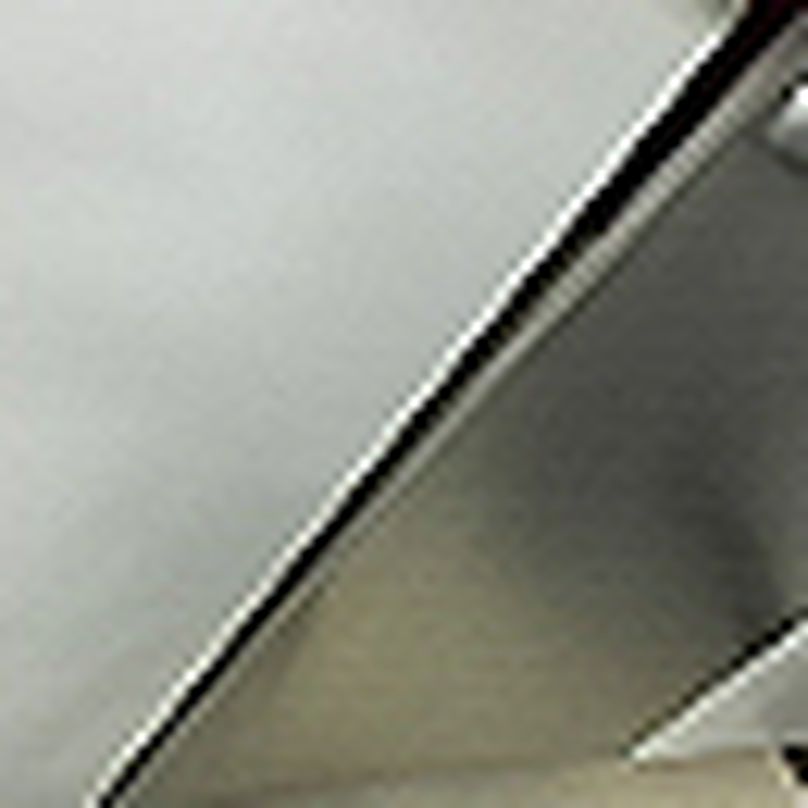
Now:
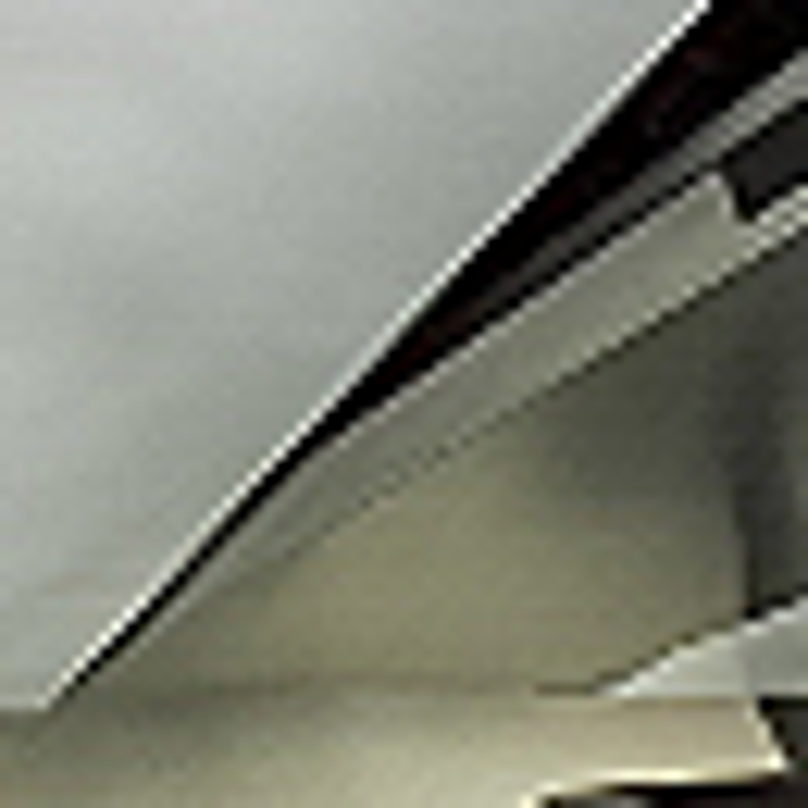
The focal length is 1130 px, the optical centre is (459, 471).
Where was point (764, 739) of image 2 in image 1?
[790, 786]
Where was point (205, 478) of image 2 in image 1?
[210, 603]
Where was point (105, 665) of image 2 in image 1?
[136, 776]
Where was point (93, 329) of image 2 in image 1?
[103, 485]
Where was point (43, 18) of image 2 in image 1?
[41, 253]
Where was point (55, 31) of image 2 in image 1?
[52, 261]
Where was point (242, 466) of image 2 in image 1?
[246, 583]
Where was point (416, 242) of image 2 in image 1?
[377, 387]
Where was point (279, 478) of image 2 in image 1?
[282, 590]
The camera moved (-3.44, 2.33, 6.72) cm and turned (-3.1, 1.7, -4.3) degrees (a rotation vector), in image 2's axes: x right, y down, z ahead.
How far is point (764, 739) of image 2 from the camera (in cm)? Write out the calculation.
In image 1: (790, 786)
Lens distortion: small
With the camera's turn undone = (790, 786) rotated by (3.1, -1.7, 4.3) degrees = (728, 741)
Shift in x = 728 - 764 = -36 px
Pixels from centre = 728 - 459 = 269 px
Depth = (focal length * move right - pixels from centre * move ahead) / shift = (1130 * (-3.44) - 269 * 6.72) / (-36) = (-3887.2 - 1807.68) / (-36) = -5694.88 / (-36) = 158.2 cm
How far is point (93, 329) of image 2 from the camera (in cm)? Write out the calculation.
In image 1: (103, 485)
Lens distortion: small
With the camera's turn undone = (103, 485) rotated by (3.1, -1.7, 4.3) degrees = (68, 395)
Shift in y = 395 - 329 = 66 px
Pixels from centre = 395 - 471 = -76 px
Depth = (focal length * move down - pixels from centre * move ahead) / shift = (1130 * 2.33 - (-76) * 6.72) / 66 = (2632.9 - (-510.72)) / 66 = 3143.62 / 66 = 47.6 cm
